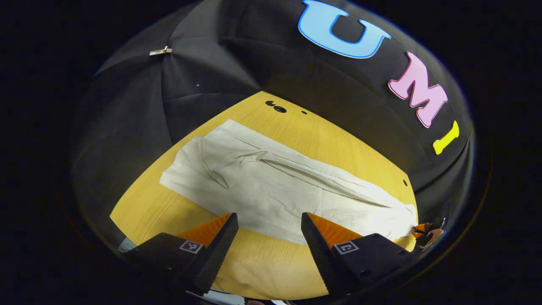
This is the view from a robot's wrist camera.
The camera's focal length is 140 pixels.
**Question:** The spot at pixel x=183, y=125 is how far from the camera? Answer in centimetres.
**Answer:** About 54.0 centimetres from the camera.

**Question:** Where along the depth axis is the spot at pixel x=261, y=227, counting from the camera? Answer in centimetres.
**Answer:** Around 17.8 centimetres.

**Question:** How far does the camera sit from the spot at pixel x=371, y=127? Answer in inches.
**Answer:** Depth: 18.5 inches.

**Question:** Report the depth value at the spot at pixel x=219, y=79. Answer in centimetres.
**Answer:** Somewhere near 47.8 centimetres.

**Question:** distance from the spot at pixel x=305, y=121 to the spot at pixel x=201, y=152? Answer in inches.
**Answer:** The distance is about 15.4 inches.

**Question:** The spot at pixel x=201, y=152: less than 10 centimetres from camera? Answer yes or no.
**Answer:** No

